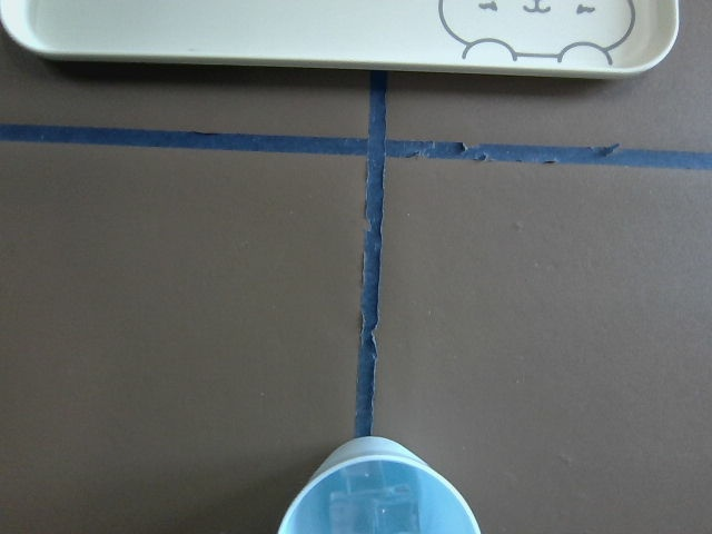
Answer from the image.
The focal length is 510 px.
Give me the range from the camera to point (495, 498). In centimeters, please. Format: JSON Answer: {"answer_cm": 26.7}
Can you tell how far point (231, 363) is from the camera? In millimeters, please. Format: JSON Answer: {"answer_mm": 275}
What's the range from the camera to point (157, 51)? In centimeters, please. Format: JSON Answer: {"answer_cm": 28.9}
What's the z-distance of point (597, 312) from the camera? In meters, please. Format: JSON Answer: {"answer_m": 0.278}
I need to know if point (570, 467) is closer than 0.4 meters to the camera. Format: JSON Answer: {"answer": true}
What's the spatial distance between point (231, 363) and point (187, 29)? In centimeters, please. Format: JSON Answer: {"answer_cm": 19.0}
